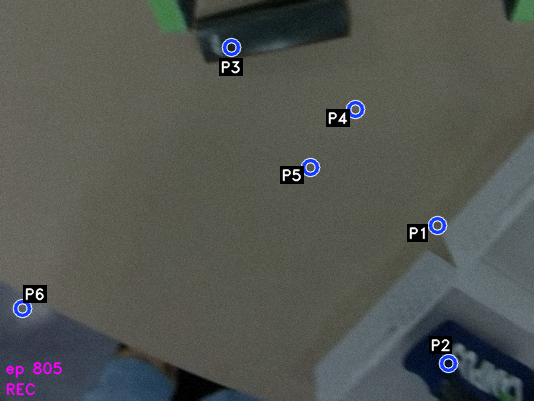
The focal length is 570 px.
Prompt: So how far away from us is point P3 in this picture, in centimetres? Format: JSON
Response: {"estimate_cm": 41.1}

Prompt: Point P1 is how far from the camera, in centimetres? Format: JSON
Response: {"estimate_cm": 54.9}

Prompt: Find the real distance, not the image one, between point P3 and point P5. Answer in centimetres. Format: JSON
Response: {"estimate_cm": 14.2}

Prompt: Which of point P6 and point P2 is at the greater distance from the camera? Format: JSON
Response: {"estimate": "point P6"}

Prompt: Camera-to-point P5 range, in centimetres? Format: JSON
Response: {"estimate_cm": 50.6}

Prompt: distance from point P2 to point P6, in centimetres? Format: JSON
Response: {"estimate_cm": 153.9}

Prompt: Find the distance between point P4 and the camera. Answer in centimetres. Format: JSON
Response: {"estimate_cm": 48.3}

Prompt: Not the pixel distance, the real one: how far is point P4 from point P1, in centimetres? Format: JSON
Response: {"estimate_cm": 15.5}

